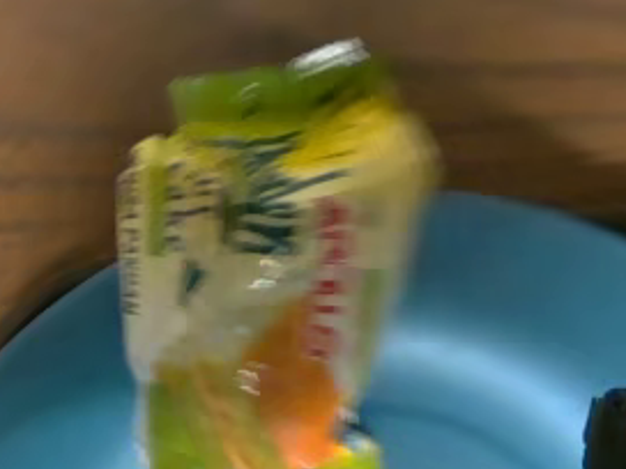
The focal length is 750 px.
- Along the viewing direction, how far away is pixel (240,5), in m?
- About 0.206 meters
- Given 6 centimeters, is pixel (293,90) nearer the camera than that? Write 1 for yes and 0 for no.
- 0
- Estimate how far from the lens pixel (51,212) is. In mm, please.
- About 195 millimeters
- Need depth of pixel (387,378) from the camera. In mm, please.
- About 182 millimeters
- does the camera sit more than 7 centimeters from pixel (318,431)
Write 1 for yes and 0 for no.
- 1
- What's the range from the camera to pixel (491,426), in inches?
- About 7.1 inches
